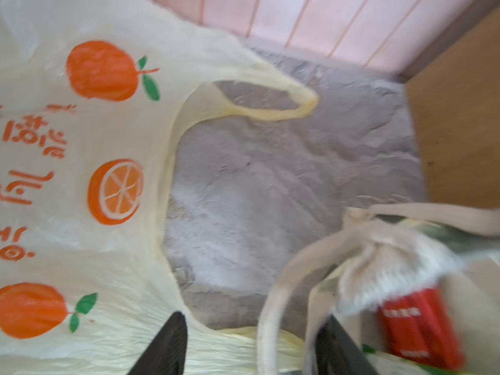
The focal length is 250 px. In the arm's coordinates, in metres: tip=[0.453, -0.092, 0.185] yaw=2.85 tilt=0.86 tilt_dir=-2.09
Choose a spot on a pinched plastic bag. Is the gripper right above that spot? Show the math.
Pinched plastic bag: pixel (57, 86)
Spot straight below the gripper: (203, 299)
Gap right in the image ≈ -0.133 m
Gap up in the image ≈ 0.156 m
Image right, in the arm's axes = (cos(yaw), sin(yaw)) = (cos(2.85), sin(2.85)) = (-0.958, 0.287)
Image up, in the arm's axes = (-sin(yaw), cos(yaw)) = (-0.287, -0.958)
Move = gap right · image right + gap up · image up = -0.133 · (-0.958, 0.287) + 0.156 · (-0.287, -0.958) = (0.083, -0.188) m
New position = tip + move = (0.453, -0.092) + (0.083, -0.188) = (0.536, -0.280) m
Length of the move = √(0.083² + (-0.188)²) = 0.206 m
Lined up (within 0.02 m)? 0.206 ≥ 0.02, so no
